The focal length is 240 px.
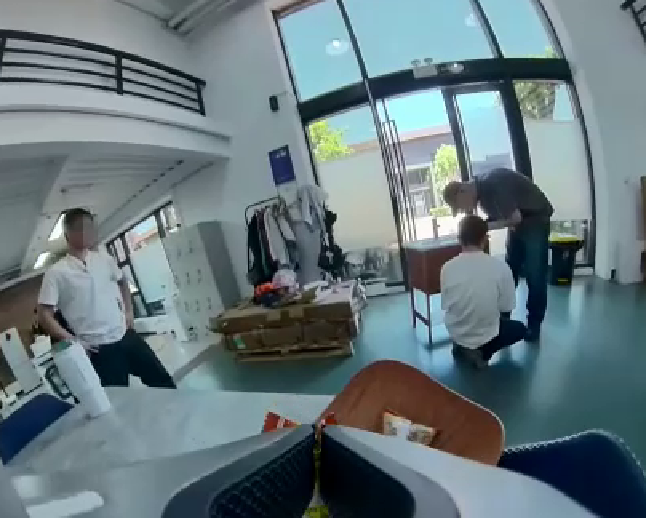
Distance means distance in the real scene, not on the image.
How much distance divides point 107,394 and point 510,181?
238.8 centimetres

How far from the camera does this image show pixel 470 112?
8.046ft

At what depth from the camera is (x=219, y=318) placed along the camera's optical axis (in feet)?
6.739

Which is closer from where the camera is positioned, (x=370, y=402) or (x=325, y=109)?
(x=370, y=402)

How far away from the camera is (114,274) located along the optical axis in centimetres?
126.4

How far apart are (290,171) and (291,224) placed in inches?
27.36

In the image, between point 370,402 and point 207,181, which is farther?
point 207,181

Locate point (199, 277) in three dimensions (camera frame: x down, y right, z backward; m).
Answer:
(0.219, -1.788, -3.281)

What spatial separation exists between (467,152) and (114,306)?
11.660 feet

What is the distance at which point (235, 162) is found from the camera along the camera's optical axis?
3222 mm

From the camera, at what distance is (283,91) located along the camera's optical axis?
286.3 centimetres

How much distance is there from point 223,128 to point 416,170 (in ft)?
8.309

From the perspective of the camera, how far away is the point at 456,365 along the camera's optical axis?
4.622 feet

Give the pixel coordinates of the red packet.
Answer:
(277, 422)

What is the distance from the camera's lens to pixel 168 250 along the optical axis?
11.074 ft

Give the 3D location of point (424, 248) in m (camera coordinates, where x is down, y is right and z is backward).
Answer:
(-0.091, 0.731, -1.695)

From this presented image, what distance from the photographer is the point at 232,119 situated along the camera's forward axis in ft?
10.200
